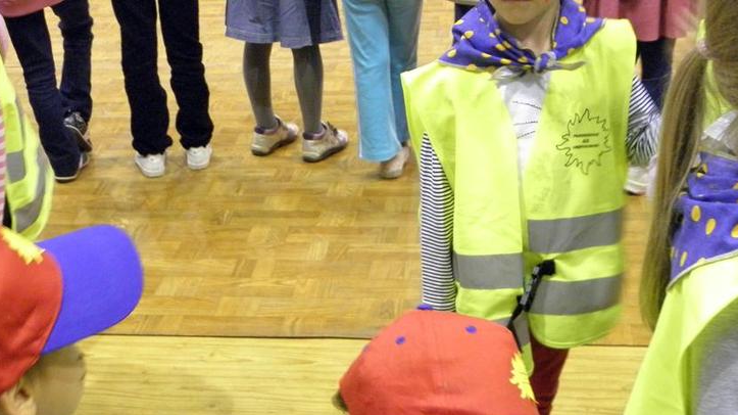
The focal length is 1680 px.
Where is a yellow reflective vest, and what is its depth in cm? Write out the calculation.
Location: (539, 192)
Opposite edges: (548, 74), (548, 343)
Apparent size = 343 - 74 = 269 px
Physical size ~ 33.0 cm
Distance from the camera = focal length * physical size / apparent size = 1680 * 33.0 / 269 = 206.1 cm
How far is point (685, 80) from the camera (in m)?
1.606
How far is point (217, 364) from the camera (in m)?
2.908
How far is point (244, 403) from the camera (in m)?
2.783
